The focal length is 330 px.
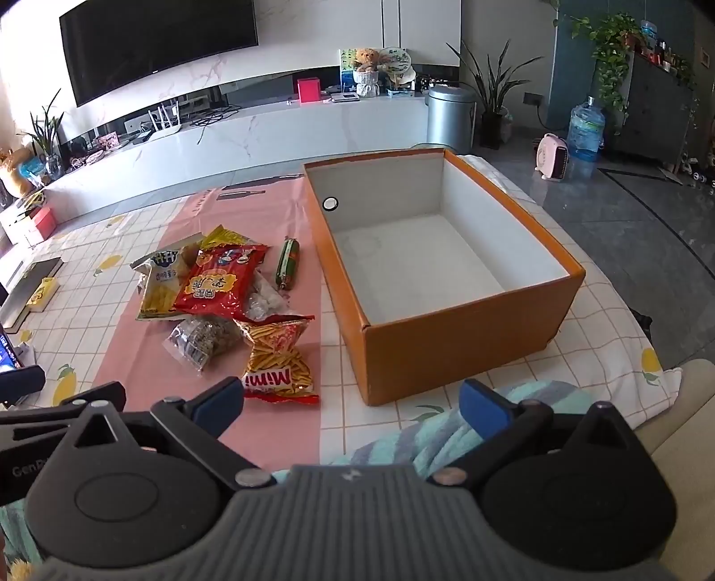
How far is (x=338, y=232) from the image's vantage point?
1.643ft

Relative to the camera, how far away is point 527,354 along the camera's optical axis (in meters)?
0.329

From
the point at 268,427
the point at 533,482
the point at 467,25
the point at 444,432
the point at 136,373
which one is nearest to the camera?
the point at 533,482

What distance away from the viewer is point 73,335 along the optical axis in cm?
37.9

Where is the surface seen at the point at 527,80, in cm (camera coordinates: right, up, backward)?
(118.7, 150.7, -167.8)

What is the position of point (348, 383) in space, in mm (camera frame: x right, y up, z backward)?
(-4, -80, -324)

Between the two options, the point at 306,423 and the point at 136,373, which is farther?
the point at 136,373

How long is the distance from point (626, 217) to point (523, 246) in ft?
5.239

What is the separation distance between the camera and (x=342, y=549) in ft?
0.128

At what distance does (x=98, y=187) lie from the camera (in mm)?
1537

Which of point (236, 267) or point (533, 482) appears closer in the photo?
point (533, 482)

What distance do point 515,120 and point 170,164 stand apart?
90.22 inches

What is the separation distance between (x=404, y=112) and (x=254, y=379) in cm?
178.8

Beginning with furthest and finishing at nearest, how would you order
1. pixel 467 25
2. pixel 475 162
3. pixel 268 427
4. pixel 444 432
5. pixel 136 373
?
1. pixel 467 25
2. pixel 475 162
3. pixel 136 373
4. pixel 268 427
5. pixel 444 432

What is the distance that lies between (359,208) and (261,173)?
54.44 inches

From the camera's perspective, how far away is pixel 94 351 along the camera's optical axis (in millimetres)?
358

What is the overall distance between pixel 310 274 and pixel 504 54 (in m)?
2.015

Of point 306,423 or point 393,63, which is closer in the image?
point 306,423

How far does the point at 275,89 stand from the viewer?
1680mm

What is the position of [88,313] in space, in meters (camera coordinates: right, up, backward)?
(-0.421, -0.018, -0.411)

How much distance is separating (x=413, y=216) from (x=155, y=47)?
1.847m

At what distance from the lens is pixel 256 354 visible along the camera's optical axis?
0.952 ft

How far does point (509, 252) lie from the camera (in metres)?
0.370
